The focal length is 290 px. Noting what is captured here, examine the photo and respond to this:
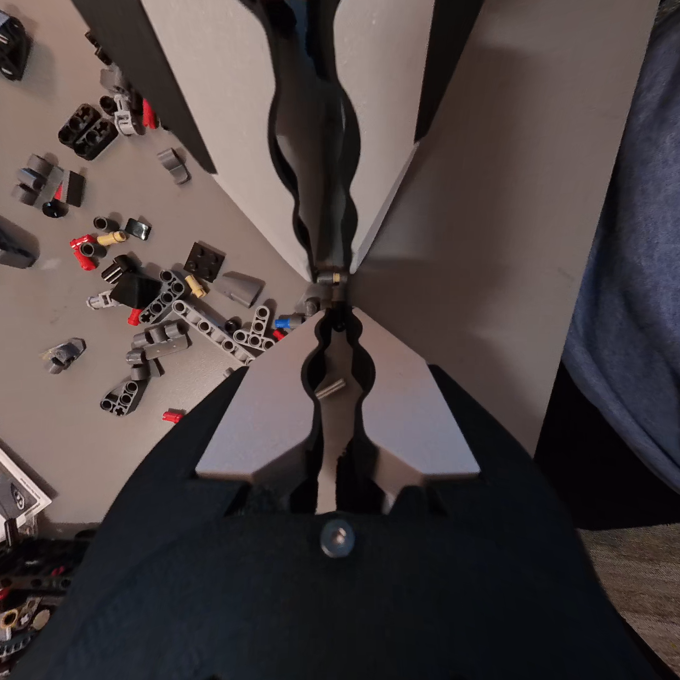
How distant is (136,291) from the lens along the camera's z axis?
0.144 meters

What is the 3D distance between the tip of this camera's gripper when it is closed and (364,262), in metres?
0.031

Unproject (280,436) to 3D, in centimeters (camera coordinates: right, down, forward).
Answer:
(-1.5, 2.4, 7.1)

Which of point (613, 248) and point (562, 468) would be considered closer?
point (613, 248)

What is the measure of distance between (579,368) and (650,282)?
81mm

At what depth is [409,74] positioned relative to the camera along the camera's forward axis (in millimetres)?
78

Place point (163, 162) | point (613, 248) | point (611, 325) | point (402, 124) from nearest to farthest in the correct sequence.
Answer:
1. point (402, 124)
2. point (163, 162)
3. point (613, 248)
4. point (611, 325)

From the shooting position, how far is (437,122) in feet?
0.481

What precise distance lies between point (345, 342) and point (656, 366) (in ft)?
0.623

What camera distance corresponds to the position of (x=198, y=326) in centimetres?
15.3

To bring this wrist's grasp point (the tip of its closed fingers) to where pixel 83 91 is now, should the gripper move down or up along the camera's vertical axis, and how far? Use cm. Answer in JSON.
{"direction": "up", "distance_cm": 10.8}

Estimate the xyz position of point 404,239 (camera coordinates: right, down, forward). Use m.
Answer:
(0.035, -0.055, 0.155)

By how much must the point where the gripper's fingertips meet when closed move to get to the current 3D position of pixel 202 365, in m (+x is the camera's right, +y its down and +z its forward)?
(-0.079, 0.030, 0.012)

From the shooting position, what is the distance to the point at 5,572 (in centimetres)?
15.4

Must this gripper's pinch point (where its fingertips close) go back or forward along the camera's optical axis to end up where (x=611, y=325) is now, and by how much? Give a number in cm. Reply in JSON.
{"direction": "forward", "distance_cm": 3.6}

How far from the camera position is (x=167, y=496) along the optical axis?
0.193ft

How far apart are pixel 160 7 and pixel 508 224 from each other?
161 mm

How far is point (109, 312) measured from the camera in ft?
0.518

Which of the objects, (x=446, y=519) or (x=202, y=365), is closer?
(x=446, y=519)

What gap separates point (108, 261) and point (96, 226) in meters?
0.018

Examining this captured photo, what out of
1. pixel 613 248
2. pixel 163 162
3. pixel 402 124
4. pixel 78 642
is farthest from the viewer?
pixel 613 248

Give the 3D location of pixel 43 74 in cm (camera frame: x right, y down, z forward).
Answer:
(-14.5, -13.0, 14.0)

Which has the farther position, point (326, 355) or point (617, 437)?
point (617, 437)

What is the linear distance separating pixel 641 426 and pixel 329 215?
0.889 feet

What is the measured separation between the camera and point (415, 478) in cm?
6.3

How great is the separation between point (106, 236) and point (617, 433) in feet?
1.247

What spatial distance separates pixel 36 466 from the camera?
170 mm
